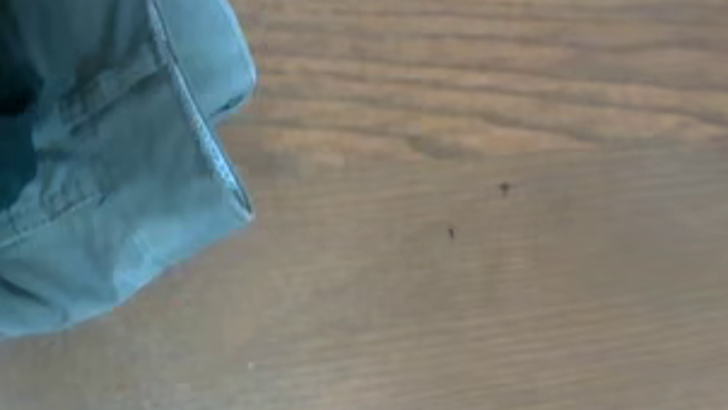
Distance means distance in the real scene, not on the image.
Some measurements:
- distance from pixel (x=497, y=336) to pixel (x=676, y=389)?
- 0.104 m.
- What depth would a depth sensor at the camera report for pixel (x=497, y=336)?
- 0.380 m.
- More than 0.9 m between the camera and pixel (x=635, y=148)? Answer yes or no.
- No.
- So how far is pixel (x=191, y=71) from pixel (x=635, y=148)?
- 0.247 m.
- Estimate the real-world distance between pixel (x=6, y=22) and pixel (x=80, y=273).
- 0.092 m.
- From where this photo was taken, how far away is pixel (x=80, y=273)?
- 0.262 m.
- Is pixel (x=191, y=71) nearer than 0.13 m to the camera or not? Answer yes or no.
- No.
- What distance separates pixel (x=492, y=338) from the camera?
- 0.379 m.
